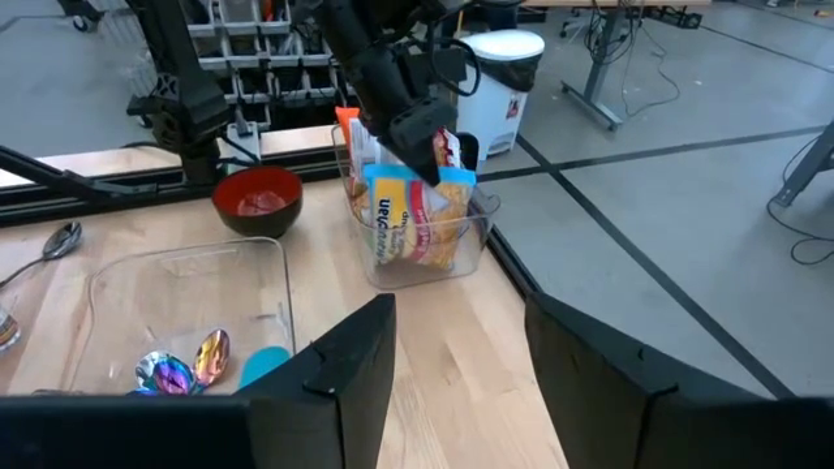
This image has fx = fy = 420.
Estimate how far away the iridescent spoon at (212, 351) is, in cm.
39.7
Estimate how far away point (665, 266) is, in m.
1.757
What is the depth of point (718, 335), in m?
1.497
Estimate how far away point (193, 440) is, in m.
0.036
